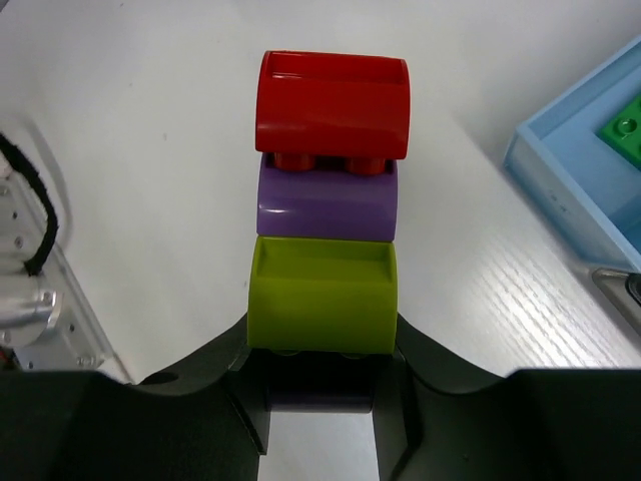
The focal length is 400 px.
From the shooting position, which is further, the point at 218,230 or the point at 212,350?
the point at 218,230

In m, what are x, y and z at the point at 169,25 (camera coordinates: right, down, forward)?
(-0.125, -0.174, 0.309)

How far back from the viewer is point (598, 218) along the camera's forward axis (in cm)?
15.1

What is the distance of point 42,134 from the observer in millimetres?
351

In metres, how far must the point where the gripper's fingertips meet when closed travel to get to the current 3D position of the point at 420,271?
0.114

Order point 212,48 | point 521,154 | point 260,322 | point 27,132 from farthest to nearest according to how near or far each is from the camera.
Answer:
1. point 27,132
2. point 212,48
3. point 521,154
4. point 260,322

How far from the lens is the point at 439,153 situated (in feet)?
0.797

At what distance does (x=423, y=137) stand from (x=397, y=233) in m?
0.062

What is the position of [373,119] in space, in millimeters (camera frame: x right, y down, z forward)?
(10, -28, 87)

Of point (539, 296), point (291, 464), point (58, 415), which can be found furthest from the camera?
point (291, 464)

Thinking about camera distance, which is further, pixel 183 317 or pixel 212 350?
pixel 183 317

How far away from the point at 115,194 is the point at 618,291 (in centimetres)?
34.8

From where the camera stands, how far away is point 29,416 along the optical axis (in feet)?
0.103

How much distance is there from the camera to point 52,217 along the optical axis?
0.317 meters

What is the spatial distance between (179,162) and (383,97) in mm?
252

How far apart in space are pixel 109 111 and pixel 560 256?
0.352 metres

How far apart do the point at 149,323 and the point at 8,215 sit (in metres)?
0.167

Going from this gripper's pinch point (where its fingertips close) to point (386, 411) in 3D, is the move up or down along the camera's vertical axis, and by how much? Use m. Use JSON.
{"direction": "down", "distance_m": 0.019}

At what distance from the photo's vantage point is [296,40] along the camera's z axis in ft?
0.899

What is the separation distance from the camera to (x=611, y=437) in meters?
0.031

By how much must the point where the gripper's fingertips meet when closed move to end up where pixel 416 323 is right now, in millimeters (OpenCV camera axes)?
(58, 27, 97)

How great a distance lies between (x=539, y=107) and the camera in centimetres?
22.6

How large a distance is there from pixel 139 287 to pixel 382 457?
26.7cm

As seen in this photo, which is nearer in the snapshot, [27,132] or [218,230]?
[218,230]

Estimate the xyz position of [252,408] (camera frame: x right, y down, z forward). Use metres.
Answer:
(-0.018, 0.038, 0.092)

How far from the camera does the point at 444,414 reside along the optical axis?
52 mm

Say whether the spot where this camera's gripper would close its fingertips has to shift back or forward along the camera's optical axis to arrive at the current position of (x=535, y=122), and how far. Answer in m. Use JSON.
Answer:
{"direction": "forward", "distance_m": 0.019}
